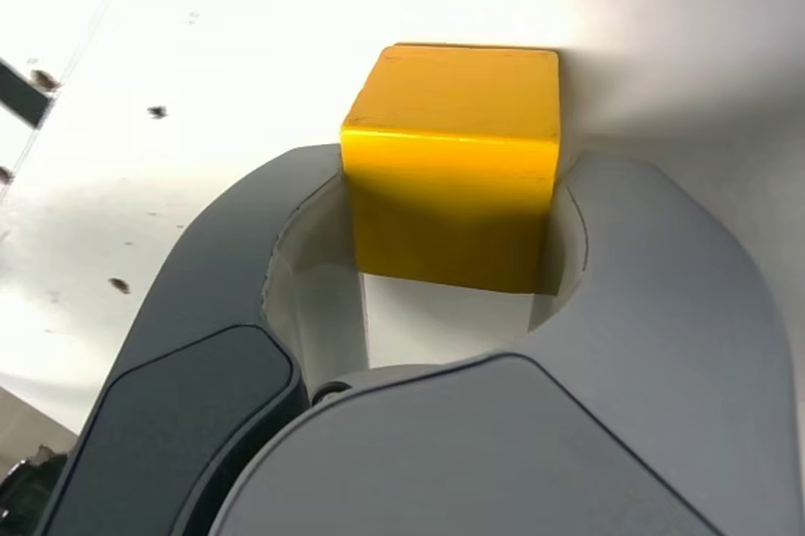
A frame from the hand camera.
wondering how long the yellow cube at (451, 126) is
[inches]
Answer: about 2.1 in
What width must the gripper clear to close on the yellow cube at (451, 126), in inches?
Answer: about 1.5 in
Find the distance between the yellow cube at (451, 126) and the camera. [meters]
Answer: about 0.098 m
